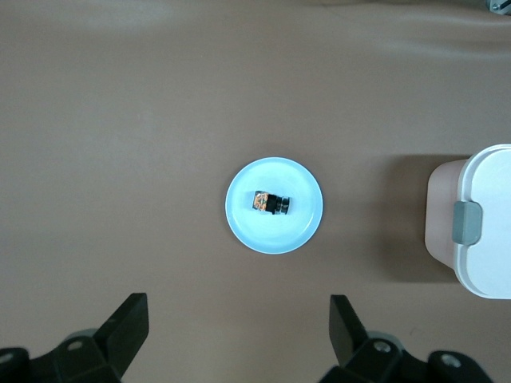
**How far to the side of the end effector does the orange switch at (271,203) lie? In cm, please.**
right: 3.4

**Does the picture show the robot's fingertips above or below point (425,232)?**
Below

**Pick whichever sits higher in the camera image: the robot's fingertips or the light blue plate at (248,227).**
The light blue plate at (248,227)

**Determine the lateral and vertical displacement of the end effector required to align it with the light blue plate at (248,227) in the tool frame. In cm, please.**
left: 0.9 and down: 4.1

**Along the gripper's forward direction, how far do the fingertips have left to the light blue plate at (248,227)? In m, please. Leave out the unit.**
0.441

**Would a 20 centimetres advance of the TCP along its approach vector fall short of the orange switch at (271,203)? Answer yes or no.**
Yes

